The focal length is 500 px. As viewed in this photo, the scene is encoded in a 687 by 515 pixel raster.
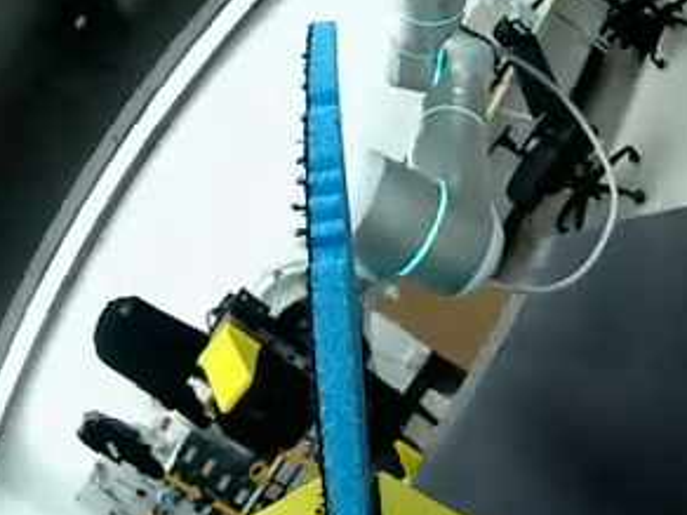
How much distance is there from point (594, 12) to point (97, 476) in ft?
17.877

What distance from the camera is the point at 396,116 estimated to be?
3.326m

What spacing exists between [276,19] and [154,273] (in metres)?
2.002

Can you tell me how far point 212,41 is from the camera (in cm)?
297.7

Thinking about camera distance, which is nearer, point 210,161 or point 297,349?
point 297,349

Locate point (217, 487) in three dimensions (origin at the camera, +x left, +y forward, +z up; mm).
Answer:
(751, 2634, -1345)

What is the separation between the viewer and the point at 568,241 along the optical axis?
0.931m

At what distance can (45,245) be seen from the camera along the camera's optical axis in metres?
2.685

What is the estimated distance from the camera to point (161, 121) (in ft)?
10.243

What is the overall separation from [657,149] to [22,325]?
3.798 metres

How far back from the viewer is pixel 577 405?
60.9 centimetres

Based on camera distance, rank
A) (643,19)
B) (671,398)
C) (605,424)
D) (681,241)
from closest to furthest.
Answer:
1. (671,398)
2. (605,424)
3. (681,241)
4. (643,19)

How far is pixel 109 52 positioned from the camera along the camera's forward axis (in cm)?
284.6

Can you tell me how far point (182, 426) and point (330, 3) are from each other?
317.8 centimetres

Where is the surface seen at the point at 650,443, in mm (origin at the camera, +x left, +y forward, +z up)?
(-335, 439, -199)

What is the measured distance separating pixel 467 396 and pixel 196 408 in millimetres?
1402

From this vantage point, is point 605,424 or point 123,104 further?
point 123,104

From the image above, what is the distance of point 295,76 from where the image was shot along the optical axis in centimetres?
330.6

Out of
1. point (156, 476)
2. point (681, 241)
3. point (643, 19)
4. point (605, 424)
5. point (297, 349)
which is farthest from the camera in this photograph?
point (643, 19)

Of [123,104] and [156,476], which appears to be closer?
[156,476]

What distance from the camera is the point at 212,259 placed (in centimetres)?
317.0

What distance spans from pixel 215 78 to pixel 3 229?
178.4cm

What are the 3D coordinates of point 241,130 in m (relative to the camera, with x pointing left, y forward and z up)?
(0.693, 3.250, 0.865)
